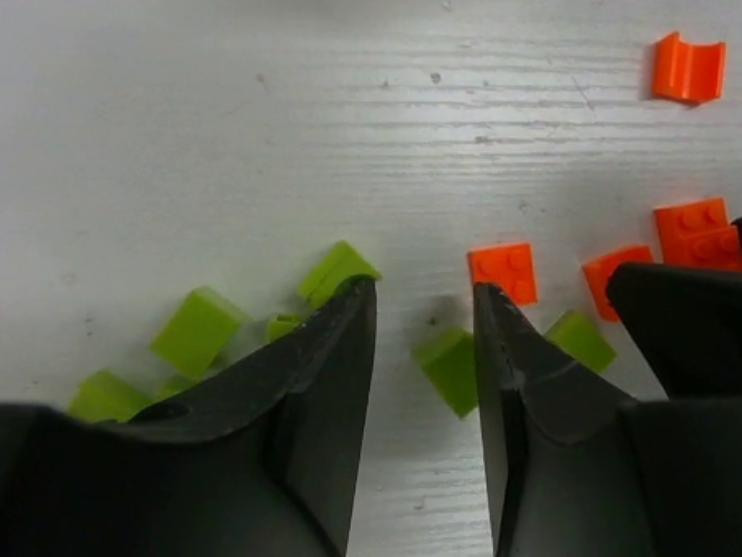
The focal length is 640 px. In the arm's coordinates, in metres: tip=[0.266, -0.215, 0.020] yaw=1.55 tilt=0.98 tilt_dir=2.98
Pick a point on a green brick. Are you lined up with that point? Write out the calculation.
Green brick: at (208, 318)
Where the gripper would land if lowered straight down: (422, 293)
Gap right in the image ≈ -0.049 m
Gap up in the image ≈ -0.005 m
Image right, in the arm's axes = (cos(yaw), sin(yaw)) = (cos(1.55), sin(1.55)) = (0.021, 1.000)
Image up, in the arm's axes = (-sin(yaw), cos(yaw)) = (-1.000, 0.021)
Move = gap right · image right + gap up · image up = -0.049 · (0.021, 1.000) + (-0.005) · (-1.000, 0.021) = (0.004, -0.049) m
New position = tip + move = (0.266, -0.215) + (0.004, -0.049) = (0.270, -0.264) m
Length of the move = √(0.004² + (-0.049)²) = 0.049 m
Lined up (within 0.02 m)? 0.049 ≥ 0.02, so no
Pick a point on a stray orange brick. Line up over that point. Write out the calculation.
Stray orange brick: at (688, 69)
Where the gripper would land if lowered straight down: (422, 293)
Gap right in the image ≈ 0.074 m
Gap up in the image ≈ 0.061 m
Image right, in the arm's axes = (cos(yaw), sin(yaw)) = (cos(1.55), sin(1.55)) = (0.021, 1.000)
Image up, in the arm's axes = (-sin(yaw), cos(yaw)) = (-1.000, 0.021)
Move = gap right · image right + gap up · image up = 0.074 · (0.021, 1.000) + 0.061 · (-1.000, 0.021) = (-0.059, 0.075) m
New position = tip + move = (0.266, -0.215) + (-0.059, 0.075) = (0.207, -0.140) m
Length of the move = √((-0.059)² + 0.075²) = 0.095 m
Lined up before moving (within 0.02 m)? 0.095 ≥ 0.02, so no
